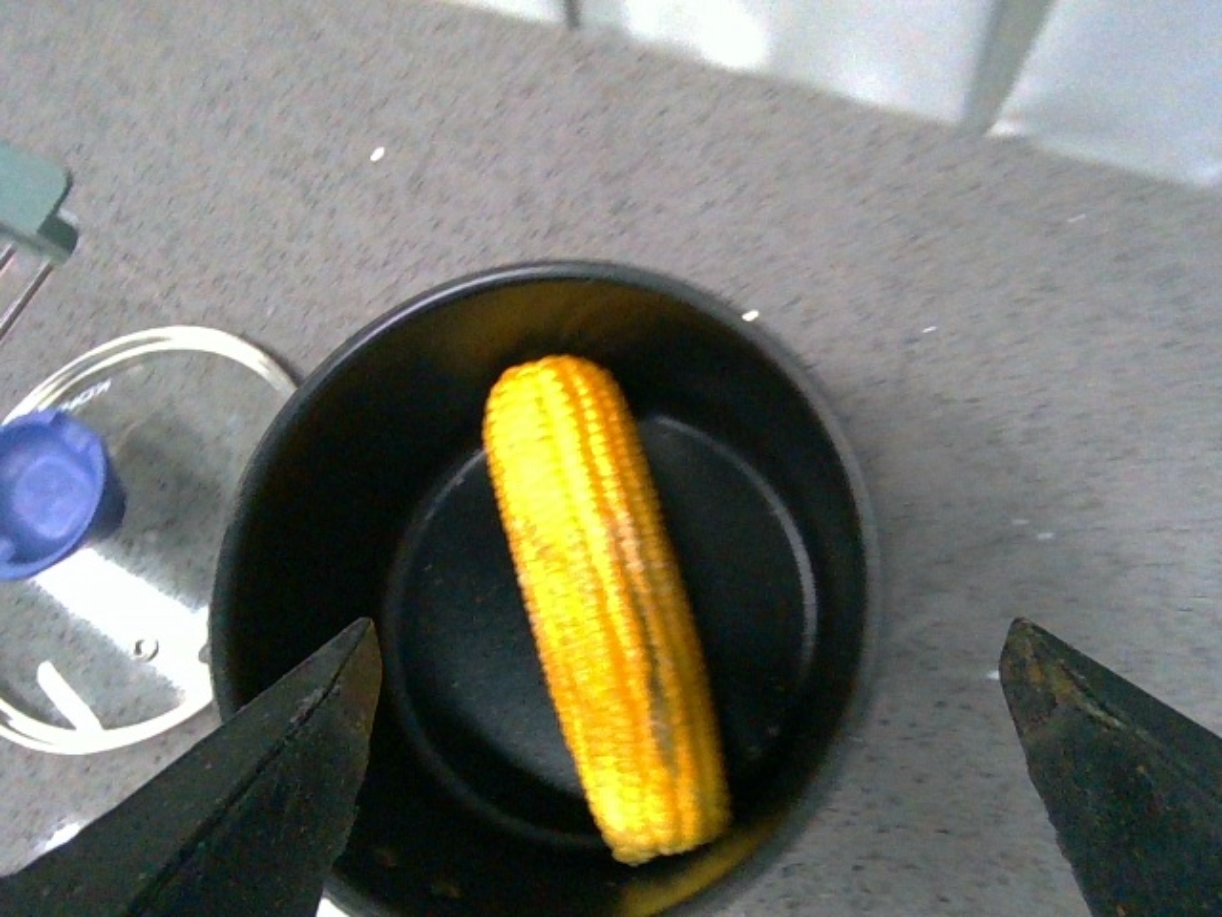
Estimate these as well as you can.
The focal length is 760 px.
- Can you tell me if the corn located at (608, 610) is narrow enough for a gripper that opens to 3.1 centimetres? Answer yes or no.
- No
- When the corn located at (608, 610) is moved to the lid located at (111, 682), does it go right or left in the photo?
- Left
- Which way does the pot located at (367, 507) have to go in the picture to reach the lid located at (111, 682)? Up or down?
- Down
